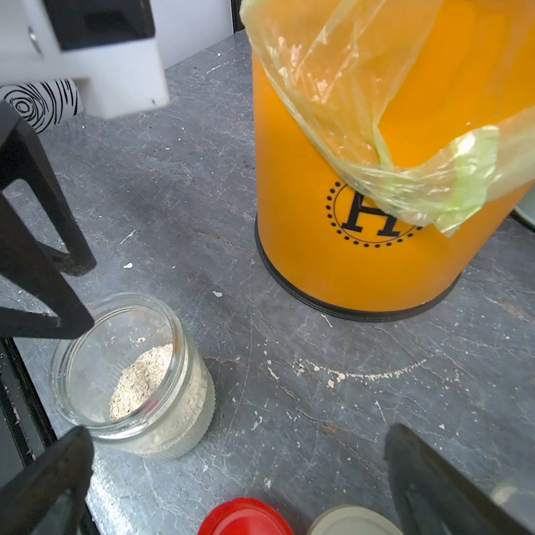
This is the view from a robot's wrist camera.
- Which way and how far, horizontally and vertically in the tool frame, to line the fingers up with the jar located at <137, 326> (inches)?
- 2.6 in left, then 1.1 in down.
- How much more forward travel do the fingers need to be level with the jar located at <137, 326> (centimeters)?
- ~9.3 cm.
